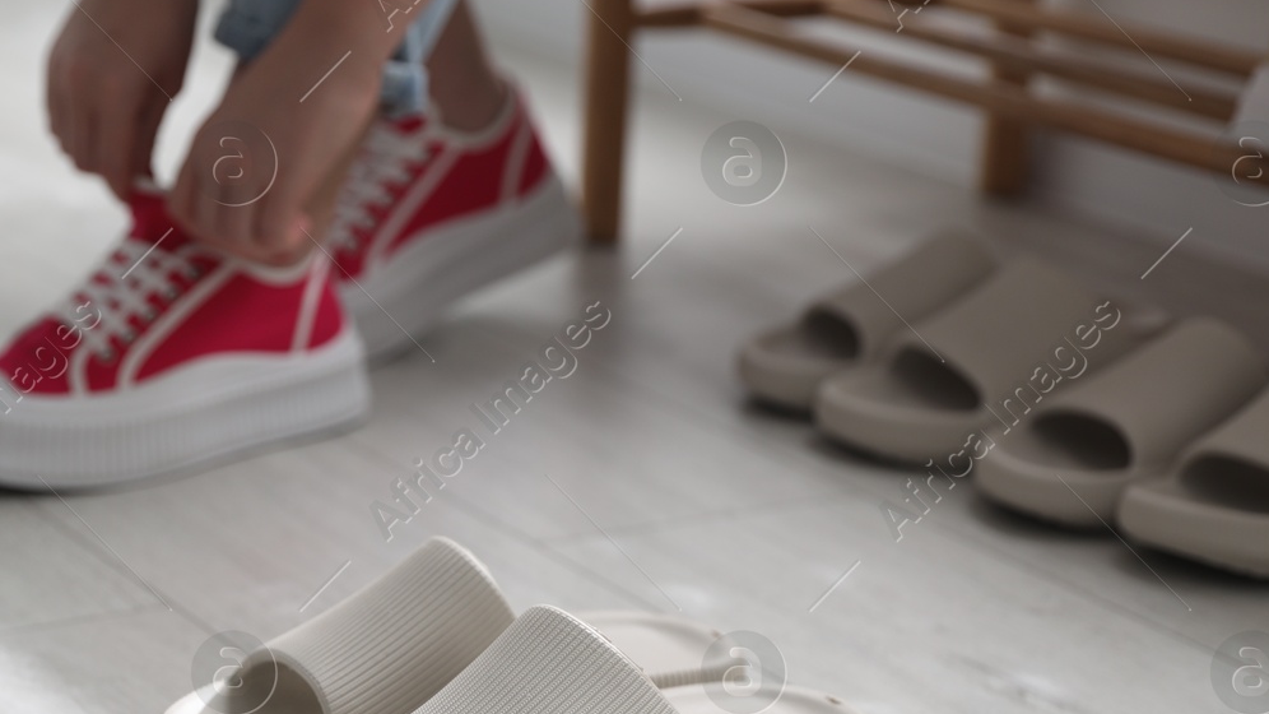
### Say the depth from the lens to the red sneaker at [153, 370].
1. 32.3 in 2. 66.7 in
2. 66.7 in

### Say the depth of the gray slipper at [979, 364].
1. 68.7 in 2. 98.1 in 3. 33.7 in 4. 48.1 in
1. 68.7 in

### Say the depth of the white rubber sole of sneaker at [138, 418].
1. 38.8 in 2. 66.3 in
2. 66.3 in

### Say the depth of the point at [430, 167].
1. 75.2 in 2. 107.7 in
1. 75.2 in

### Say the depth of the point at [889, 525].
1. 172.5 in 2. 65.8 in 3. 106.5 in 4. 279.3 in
2. 65.8 in

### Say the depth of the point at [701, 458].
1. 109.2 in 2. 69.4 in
2. 69.4 in

